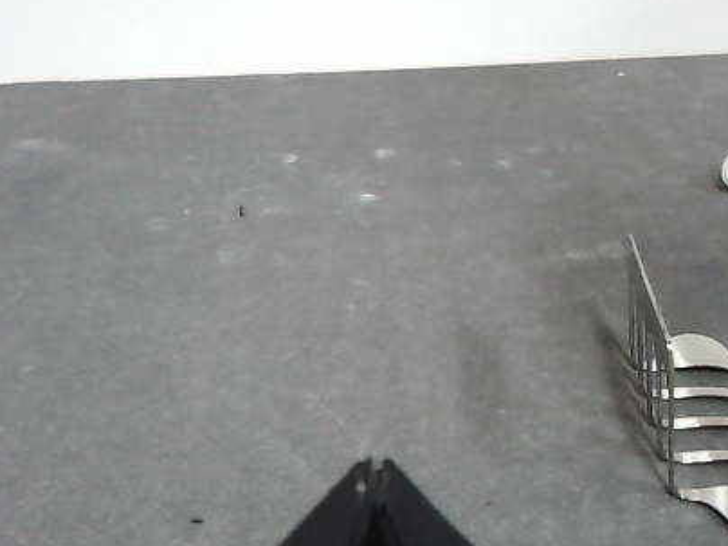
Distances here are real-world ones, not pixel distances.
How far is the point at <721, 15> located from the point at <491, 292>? 476 mm.
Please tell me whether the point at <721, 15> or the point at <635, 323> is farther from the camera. The point at <721, 15>.
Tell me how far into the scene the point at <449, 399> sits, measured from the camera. 325 mm.
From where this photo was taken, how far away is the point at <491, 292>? 396 mm.
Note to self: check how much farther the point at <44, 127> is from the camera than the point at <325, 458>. 317 mm.
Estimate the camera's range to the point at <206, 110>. 639 mm.
